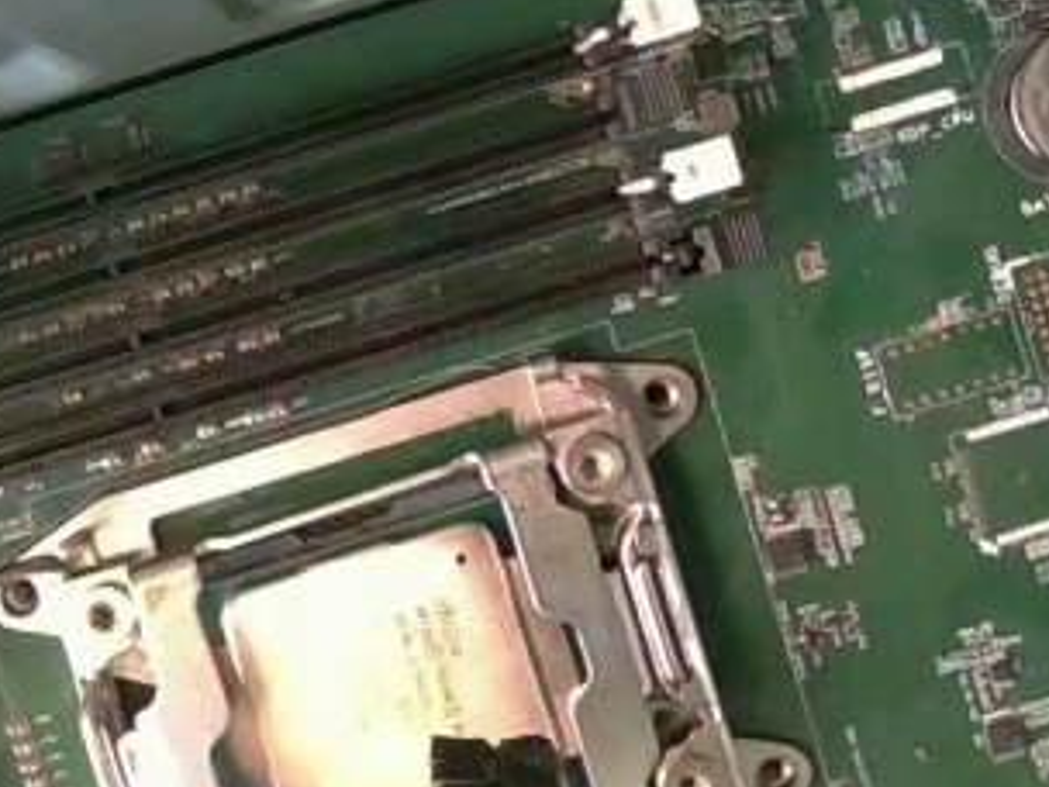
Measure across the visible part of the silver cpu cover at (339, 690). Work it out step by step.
Actual span ≈ 8.3 cm
Edge pixels: (96, 762), (682, 590)
Span in the image = √((682 - 96)² + (762 - 590)²) = 611 px
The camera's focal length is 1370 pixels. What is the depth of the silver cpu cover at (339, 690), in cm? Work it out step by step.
Distance from the camera = focal length · actual span / span in the image = 1370 · 8.3 / 611 = 18.6 cm
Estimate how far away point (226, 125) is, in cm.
19.0
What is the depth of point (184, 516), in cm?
19.0
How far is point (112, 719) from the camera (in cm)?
18.8
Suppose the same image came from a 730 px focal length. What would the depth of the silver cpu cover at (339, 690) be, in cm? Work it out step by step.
Distance from the camera = focal length · actual span / span in the image = 730 · 8.3 / 611 = 9.9 cm
